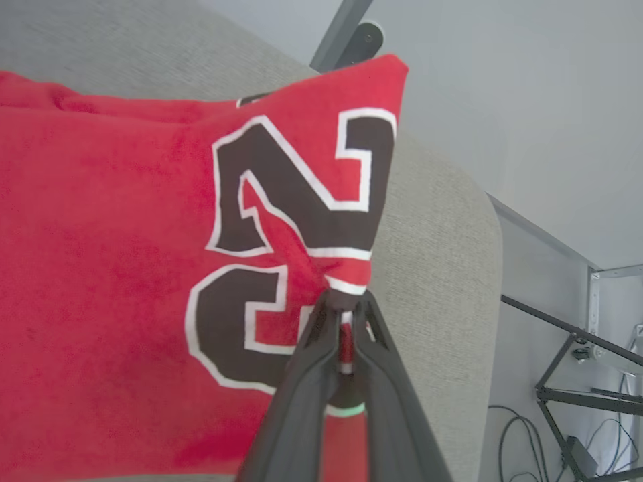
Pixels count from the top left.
[request] How far off is point x=416, y=355 from whoever took this picture, in inches? Reply in plain English.
[reply] As far as I can tell, point x=416, y=355 is 9.8 in from the camera.
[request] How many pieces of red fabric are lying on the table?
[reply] Just one
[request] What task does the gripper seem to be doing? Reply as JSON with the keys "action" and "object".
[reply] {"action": "grasping or folding", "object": "red cloth with printed numbers"}
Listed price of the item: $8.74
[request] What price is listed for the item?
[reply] $8.74
[request] How far from the camera would you say the garment near x=82, y=235 is, in inches? Reply in plain English.
[reply] In camera coordinates, the garment near x=82, y=235 has a depth of 6.4 in.
[request] Which would the camera see as farther away: point x=522, y=77 or point x=53, y=345? Reply in plain English.
[reply] For point x=522, y=77 versus point x=53, y=345, the deeper object is point x=522, y=77.
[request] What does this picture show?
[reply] A dark gripper is holding or pressing on a red cloth with black, white-edged numbers, which lies on a light grey-beige surface with a black metal frame and cables off to the right.
